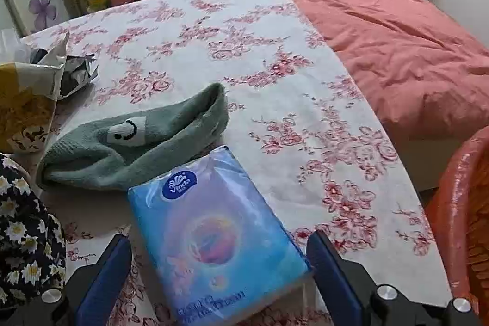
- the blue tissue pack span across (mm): 52
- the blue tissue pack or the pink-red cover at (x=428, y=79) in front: blue tissue pack
